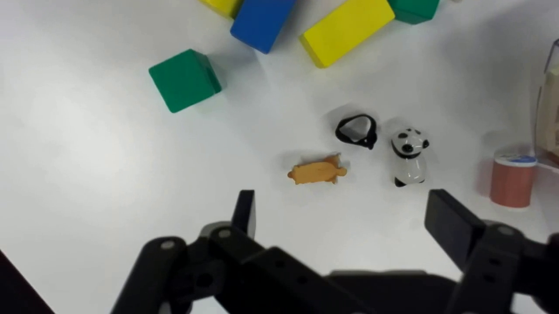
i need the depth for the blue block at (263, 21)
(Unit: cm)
21.5 centimetres.

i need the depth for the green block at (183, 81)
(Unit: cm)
19.3 centimetres.

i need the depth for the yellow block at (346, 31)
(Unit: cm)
22.1 centimetres.

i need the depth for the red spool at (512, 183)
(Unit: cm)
27.0 centimetres.

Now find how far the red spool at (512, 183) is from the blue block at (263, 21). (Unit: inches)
9.5 inches.

